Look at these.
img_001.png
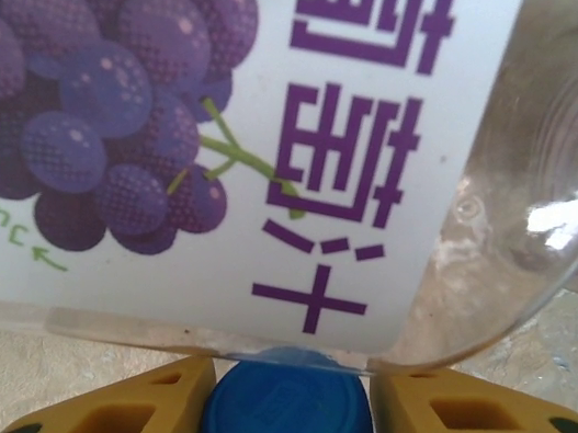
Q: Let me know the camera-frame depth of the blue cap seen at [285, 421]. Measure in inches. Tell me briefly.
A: 3.0 inches or so.
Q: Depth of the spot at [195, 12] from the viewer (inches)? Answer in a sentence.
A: The depth is 1.5 inches.
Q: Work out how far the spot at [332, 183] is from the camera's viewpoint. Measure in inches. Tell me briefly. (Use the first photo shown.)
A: Roughly 1.7 inches from the viewpoint.
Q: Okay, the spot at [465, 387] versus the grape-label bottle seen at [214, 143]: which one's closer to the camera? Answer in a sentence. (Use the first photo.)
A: The grape-label bottle seen at [214, 143] sits closer.
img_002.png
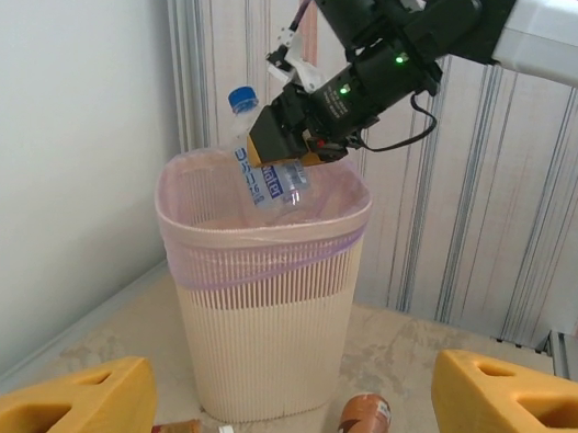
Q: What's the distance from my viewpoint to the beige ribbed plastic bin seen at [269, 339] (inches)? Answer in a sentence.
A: It's about 19.6 inches away.
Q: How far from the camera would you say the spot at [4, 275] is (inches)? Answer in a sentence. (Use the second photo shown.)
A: I'd say 26.1 inches.
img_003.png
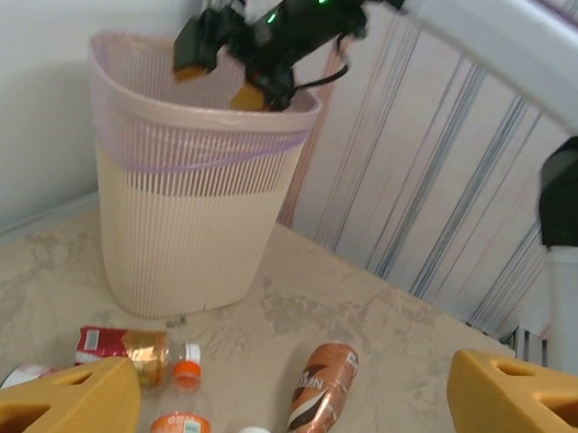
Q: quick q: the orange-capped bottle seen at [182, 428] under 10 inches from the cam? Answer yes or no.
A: no
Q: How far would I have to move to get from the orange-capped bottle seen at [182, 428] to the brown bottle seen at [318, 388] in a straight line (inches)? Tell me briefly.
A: approx 6.0 inches
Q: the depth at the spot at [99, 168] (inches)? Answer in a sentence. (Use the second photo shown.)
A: The depth is 30.9 inches.
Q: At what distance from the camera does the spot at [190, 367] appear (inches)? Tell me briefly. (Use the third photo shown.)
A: Roughly 18.2 inches.
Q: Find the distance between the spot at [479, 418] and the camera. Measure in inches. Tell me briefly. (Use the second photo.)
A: About 2.8 inches from the camera.
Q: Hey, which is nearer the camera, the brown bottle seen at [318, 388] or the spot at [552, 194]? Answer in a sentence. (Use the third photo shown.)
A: The spot at [552, 194] sits closer.
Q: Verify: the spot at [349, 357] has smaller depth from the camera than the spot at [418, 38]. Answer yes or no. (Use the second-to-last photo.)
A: no
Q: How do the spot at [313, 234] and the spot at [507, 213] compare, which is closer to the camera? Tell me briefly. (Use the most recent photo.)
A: the spot at [507, 213]
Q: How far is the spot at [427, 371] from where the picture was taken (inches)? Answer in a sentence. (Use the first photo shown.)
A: It's 3.2 inches away.
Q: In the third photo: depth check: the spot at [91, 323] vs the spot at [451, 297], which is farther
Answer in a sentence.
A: It's the spot at [451, 297].
